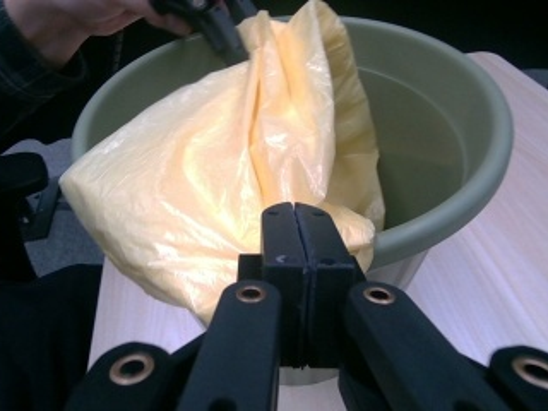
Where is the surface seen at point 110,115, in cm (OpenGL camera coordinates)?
(-9.7, 5.3, -21.6)

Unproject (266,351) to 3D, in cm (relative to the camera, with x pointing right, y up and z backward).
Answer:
(-0.1, -2.2, -5.6)

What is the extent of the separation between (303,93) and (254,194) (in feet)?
0.198

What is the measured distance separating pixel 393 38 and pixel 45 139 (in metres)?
1.478

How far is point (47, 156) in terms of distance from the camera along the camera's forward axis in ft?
5.254

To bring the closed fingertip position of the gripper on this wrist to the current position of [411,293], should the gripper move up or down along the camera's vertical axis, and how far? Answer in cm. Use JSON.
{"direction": "down", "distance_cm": 7.1}

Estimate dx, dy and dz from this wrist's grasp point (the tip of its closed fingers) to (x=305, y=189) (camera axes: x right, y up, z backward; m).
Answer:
(0.007, 0.012, -0.011)

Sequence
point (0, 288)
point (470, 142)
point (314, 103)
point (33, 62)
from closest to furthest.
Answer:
point (314, 103), point (470, 142), point (33, 62), point (0, 288)

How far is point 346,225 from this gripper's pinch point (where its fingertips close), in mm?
21

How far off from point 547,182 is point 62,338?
55.8 cm

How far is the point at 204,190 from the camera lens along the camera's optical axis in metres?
0.130

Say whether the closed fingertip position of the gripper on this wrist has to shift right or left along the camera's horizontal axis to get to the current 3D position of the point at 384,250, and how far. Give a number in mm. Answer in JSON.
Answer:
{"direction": "right", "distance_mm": 32}

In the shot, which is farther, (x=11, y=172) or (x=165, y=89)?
(x=11, y=172)

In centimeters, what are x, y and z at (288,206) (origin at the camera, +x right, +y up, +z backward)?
(0.4, 0.0, -10.9)

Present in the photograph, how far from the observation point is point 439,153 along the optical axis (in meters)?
0.235

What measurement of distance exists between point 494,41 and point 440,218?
5.014ft

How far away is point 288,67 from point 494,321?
0.273 m

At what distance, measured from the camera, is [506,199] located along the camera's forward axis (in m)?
0.401

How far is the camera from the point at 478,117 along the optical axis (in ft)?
0.638

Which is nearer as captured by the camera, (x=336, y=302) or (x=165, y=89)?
(x=336, y=302)

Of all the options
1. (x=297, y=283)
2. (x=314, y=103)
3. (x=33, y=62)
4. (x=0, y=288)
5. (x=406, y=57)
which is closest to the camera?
(x=297, y=283)

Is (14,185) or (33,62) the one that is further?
(14,185)

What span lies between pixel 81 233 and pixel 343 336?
1411 millimetres

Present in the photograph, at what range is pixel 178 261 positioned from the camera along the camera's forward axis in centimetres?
10.6

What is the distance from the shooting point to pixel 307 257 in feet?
0.262

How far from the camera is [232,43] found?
0.219 m

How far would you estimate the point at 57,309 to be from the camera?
418 millimetres
